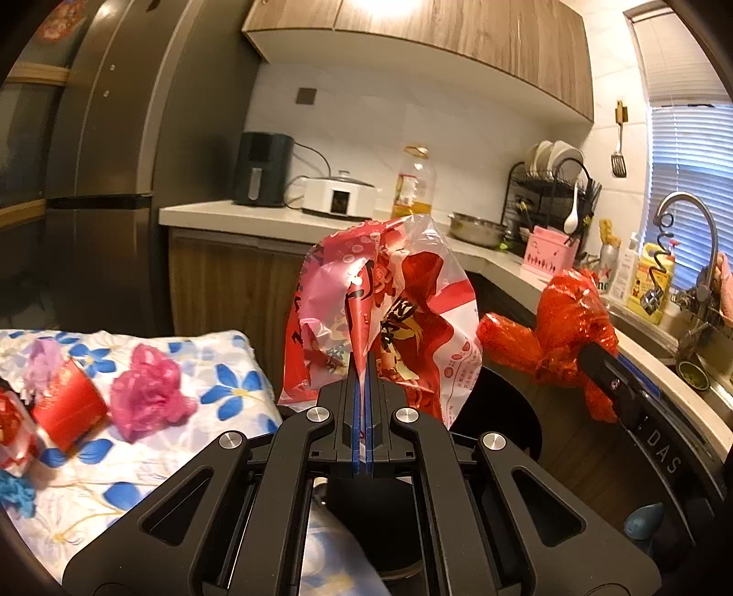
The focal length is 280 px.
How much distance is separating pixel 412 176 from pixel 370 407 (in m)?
1.028

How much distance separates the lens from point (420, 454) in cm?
6.5

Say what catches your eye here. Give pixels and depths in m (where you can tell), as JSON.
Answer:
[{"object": "red paper cup", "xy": [69, 404]}, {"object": "crumpled pink bag", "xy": [145, 394], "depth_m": 0.206}, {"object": "flowered cloth", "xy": [183, 440], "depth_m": 0.218}, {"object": "black bin", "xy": [499, 412], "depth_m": 0.298}, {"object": "red-and-white printed plastic bag", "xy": [380, 315], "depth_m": 0.134}]

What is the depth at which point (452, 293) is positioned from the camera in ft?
0.502

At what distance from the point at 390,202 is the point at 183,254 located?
2.896 feet

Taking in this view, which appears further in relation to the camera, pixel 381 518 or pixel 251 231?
pixel 251 231

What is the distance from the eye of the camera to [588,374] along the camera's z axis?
0.371 ft

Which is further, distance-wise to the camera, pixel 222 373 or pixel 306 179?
pixel 306 179

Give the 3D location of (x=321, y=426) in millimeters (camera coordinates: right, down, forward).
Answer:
(-13, 40, 76)

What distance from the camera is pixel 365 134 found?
1.121m

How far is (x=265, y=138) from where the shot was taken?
0.912 m

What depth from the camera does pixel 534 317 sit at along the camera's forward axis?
48.6 cm

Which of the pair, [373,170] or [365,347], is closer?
[365,347]

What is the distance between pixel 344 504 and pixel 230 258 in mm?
709

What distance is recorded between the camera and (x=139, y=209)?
56.8 centimetres

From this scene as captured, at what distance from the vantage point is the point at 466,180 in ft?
3.923

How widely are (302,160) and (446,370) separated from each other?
4.047 feet

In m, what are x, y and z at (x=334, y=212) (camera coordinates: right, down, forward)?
(-0.097, -0.271, 0.919)
